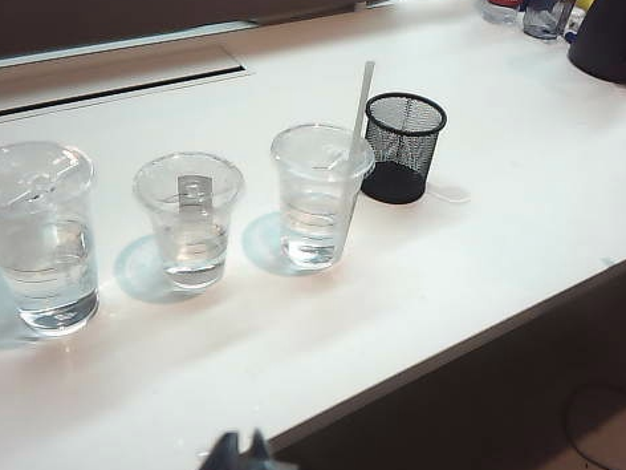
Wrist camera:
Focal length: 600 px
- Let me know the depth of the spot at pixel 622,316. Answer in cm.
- Looks like 167.8 cm.
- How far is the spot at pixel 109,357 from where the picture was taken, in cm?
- The spot at pixel 109,357 sits about 51.1 cm away.
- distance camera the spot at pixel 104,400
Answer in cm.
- Approximately 48.1 cm.
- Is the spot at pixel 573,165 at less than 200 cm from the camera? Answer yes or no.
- Yes.
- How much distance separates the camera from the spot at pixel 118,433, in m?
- The depth is 0.460 m.
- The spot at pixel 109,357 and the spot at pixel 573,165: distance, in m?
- I get 0.625 m.
